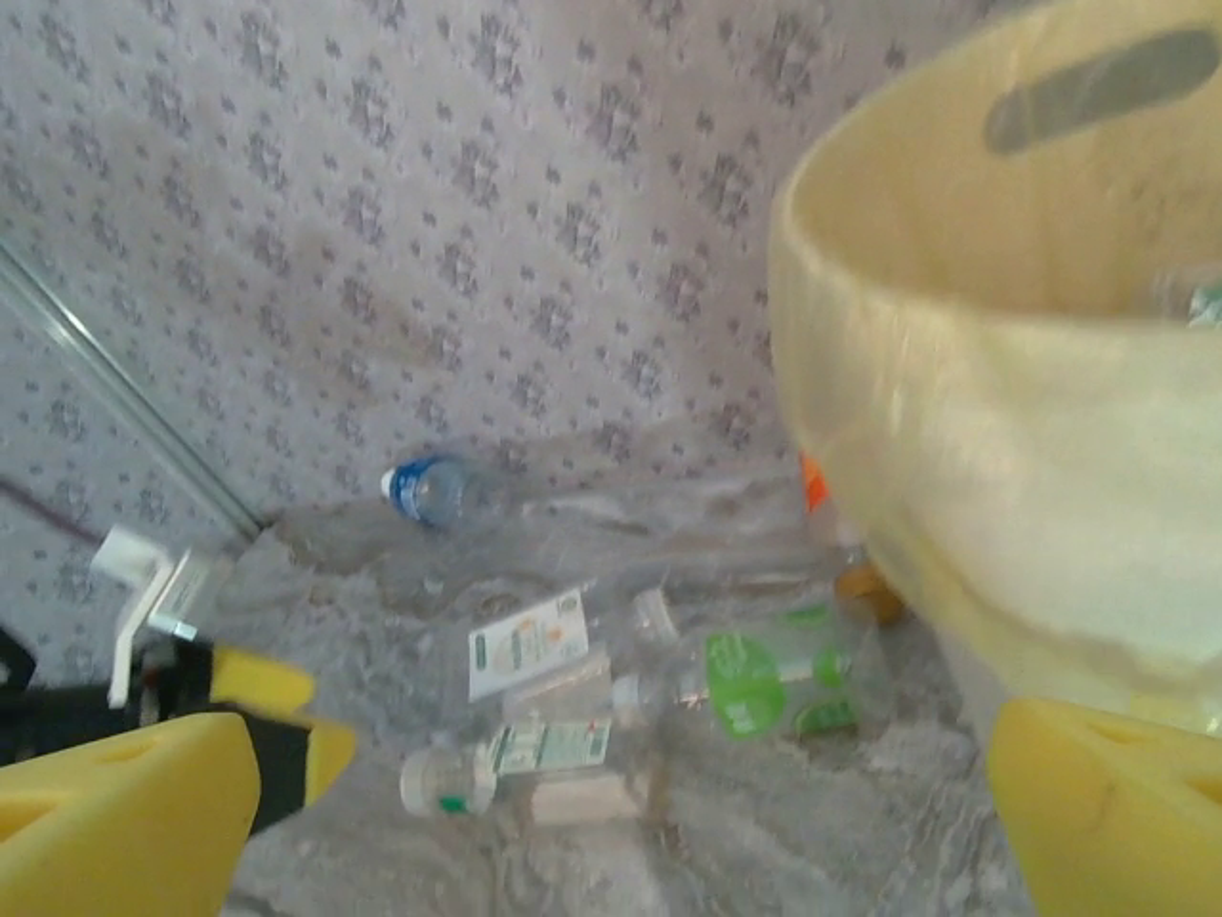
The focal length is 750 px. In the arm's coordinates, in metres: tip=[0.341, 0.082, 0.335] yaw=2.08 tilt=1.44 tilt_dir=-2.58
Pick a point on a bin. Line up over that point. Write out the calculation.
Bin: pixel (1003, 415)
Spot straight below the gripper: below the picture
Gap right in the picture ≈ 0.078 m
Gap up in the picture ≈ 0.082 m
Picture right, in the arm's axes = (cos(yaw), sin(yaw)) = (cos(2.08), sin(2.08)) = (-0.487, 0.873)
Picture up, in the arm's axes = (-sin(yaw), cos(yaw)) = (-0.873, -0.487)
Move = gap right × picture right + gap up × picture up = 0.078 × (-0.487, 0.873) + 0.082 × (-0.873, -0.487) = (-0.110, 0.028) m
New position = tip + move = (0.341, 0.082) + (-0.110, 0.028) = (0.231, 0.110) m
Length of the move = √((-0.110)² + 0.028²) = 0.114 m
Lined up to begin with (within 0.02 m)? 0.114 ≥ 0.02, so no
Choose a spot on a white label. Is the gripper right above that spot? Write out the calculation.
White label: pixel (541, 639)
Spot straight below the gripper: below the picture
Gap right in the picture ≈ -0.159 m
Gap up in the picture ≈ 0.295 m
Picture right, in the arm's axes = (cos(yaw), sin(yaw)) = (cos(2.08), sin(2.08)) = (-0.487, 0.873)
Picture up, in the arm's axes = (-sin(yaw), cos(yaw)) = (-0.873, -0.487)
Move = gap right × picture right + gap up × picture up = -0.159 × (-0.487, 0.873) + 0.295 × (-0.873, -0.487) = (-0.180, -0.282) m
New position = tip + move = (0.341, 0.082) + (-0.180, -0.282) = (0.161, -0.200) m
Length of the move = √((-0.180)² + (-0.282)²) = 0.335 m
Lined up (within 0.02 m)? 0.335 ≥ 0.02, so no
